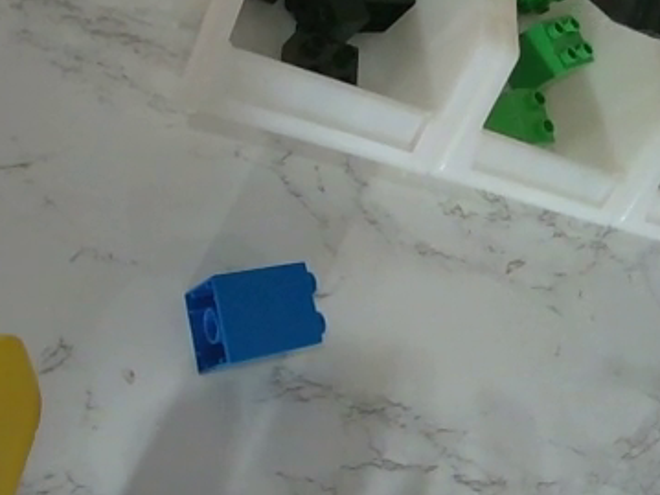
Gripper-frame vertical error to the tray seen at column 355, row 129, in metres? Down by 0.071 m.
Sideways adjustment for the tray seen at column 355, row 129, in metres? Left by 0.019 m.
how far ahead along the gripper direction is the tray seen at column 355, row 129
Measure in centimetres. Roughly 20.6 cm.
